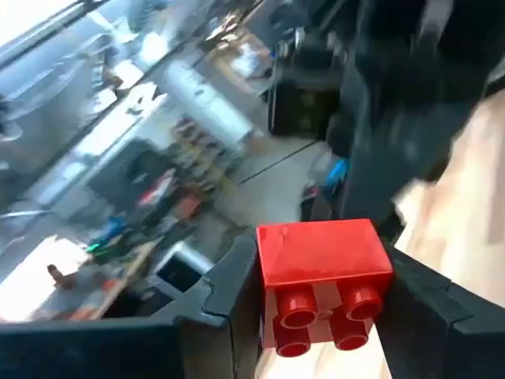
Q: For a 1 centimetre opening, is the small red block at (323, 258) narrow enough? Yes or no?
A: no
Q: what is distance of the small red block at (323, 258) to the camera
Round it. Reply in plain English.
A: Somewhere near 8 centimetres.
